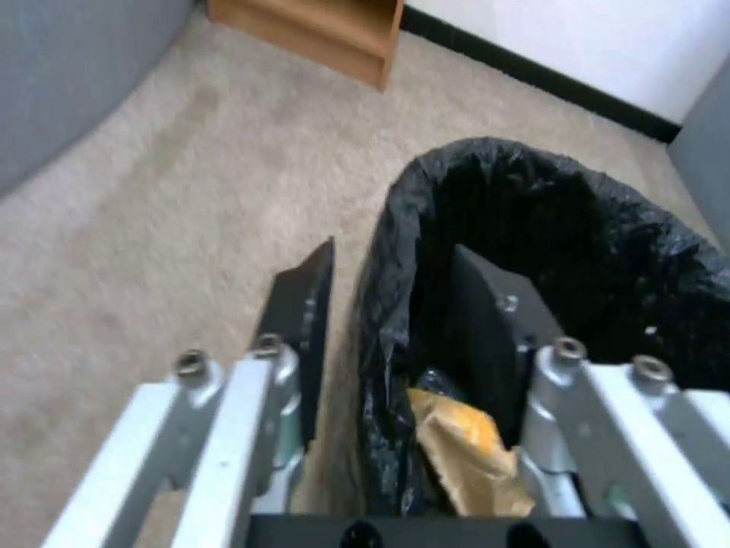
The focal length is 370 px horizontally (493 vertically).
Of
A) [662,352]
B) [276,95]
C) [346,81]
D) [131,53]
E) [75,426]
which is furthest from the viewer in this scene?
[346,81]

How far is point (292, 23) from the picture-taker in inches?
30.48

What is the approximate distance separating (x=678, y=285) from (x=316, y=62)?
757mm

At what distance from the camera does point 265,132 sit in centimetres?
63.2

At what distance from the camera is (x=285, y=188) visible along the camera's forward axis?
1.868ft

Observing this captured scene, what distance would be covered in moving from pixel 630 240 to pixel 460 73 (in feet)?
2.837

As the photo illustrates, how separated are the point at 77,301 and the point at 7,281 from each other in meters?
0.069

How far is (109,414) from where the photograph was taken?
0.344 m

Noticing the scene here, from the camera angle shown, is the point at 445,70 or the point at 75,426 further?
the point at 445,70

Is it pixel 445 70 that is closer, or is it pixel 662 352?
pixel 662 352

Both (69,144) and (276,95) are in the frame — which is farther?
(276,95)

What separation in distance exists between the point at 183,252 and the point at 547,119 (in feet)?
2.945

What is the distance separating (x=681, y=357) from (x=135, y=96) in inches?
28.20

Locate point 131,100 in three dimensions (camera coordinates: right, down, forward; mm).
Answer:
(-374, -207, 589)

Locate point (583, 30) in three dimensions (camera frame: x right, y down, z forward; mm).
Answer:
(572, -475, 961)

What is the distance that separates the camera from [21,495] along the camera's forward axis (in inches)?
11.73

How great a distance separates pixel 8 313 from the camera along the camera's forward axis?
0.369m

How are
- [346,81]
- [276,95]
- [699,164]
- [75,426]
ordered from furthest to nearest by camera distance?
[699,164], [346,81], [276,95], [75,426]

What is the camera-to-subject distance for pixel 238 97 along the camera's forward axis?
66.4 centimetres

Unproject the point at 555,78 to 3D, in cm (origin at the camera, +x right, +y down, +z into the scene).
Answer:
(53.3, -40.5, 102.8)

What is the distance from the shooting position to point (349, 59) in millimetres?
793

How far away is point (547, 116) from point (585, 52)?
180 mm

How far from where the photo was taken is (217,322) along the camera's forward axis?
0.423m
